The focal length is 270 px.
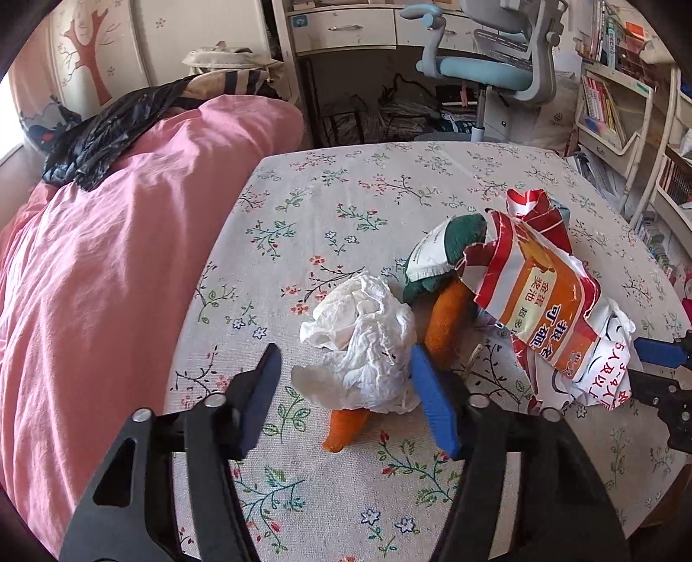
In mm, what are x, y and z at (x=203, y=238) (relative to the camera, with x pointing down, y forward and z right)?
(-40, 224, -132)

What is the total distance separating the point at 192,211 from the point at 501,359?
0.954 ft

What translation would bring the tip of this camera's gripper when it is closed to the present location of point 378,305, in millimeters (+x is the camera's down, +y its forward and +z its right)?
(-21, 13, 19)

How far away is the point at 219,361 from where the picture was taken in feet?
0.488

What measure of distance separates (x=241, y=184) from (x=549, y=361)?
13.59 inches

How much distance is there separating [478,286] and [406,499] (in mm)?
105

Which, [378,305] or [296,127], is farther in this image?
[296,127]

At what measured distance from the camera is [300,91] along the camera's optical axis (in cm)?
87.2

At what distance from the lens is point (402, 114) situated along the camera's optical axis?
3.964 ft

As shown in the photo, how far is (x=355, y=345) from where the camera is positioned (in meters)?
0.120

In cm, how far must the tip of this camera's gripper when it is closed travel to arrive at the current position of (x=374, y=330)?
2.0

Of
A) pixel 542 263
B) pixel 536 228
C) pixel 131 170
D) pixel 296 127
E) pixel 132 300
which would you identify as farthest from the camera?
pixel 296 127

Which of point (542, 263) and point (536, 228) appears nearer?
point (542, 263)

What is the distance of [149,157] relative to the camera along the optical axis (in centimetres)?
31.1

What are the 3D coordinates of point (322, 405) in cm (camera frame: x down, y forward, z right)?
(5.6, 11.2, -1.0)

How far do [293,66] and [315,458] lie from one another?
1137mm

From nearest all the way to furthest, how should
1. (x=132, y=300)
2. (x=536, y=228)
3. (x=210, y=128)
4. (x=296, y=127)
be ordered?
1. (x=536, y=228)
2. (x=132, y=300)
3. (x=210, y=128)
4. (x=296, y=127)

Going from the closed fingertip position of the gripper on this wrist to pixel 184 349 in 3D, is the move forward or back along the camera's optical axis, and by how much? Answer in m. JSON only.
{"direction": "forward", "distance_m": 0.023}

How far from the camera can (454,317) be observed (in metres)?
0.134

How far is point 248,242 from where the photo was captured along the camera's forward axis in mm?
220

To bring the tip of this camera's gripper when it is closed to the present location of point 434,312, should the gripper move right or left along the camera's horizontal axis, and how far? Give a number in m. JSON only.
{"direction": "right", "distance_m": 0.050}

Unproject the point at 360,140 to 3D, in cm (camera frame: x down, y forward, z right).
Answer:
(-74.8, 127.6, 8.9)

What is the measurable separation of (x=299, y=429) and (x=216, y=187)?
0.878 ft

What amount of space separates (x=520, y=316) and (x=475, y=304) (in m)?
0.046

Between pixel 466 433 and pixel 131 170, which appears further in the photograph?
pixel 131 170

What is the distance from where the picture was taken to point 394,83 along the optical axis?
1.202 meters

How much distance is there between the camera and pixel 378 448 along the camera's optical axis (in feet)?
0.367
